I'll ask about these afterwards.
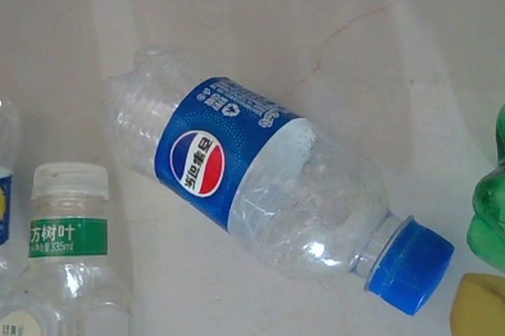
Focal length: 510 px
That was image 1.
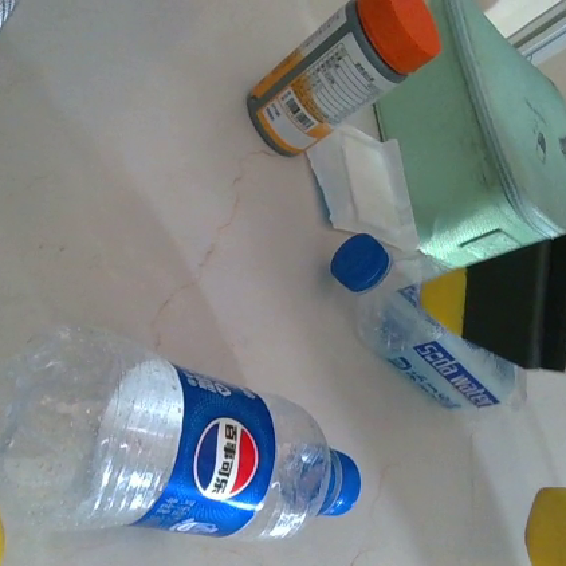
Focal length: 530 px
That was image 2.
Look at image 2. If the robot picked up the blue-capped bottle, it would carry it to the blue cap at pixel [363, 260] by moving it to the right in the frame.
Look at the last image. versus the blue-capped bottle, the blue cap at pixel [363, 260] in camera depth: farther
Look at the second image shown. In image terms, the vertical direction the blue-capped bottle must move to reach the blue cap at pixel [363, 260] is up.
